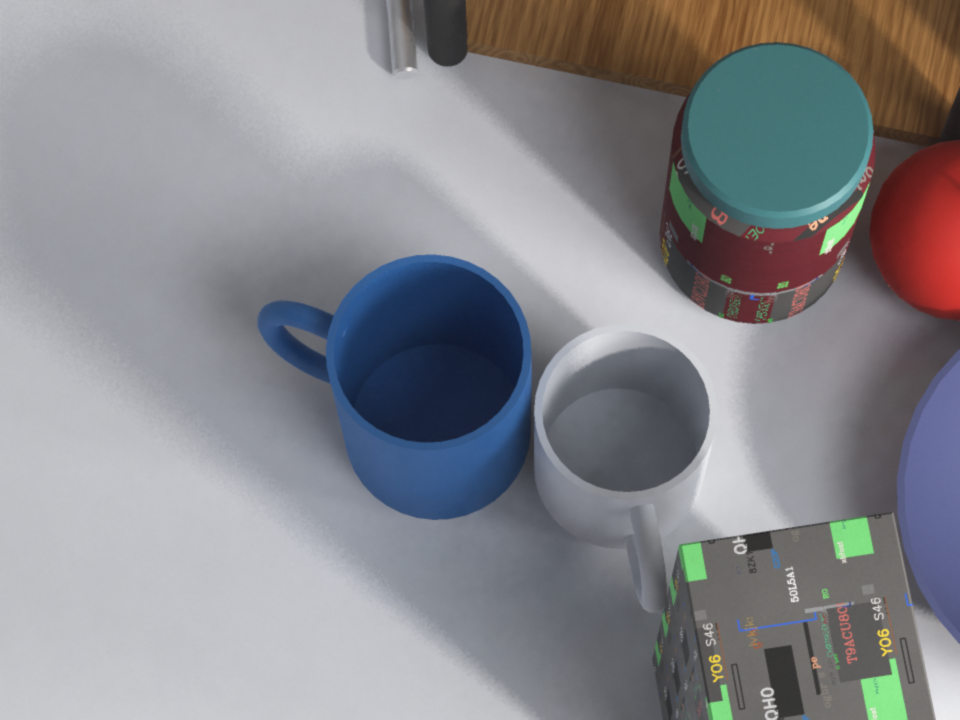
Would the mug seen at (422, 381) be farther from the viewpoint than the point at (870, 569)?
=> yes
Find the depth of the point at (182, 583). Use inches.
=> Maybe 42.9 inches.
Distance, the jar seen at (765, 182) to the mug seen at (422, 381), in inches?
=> Estimated: 7.3 inches.
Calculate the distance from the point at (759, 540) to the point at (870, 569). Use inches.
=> roughly 1.5 inches
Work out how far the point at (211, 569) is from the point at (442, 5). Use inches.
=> roughly 9.9 inches
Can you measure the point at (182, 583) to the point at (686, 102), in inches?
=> That's roughly 11.2 inches.
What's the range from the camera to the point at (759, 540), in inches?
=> Around 34.9 inches.
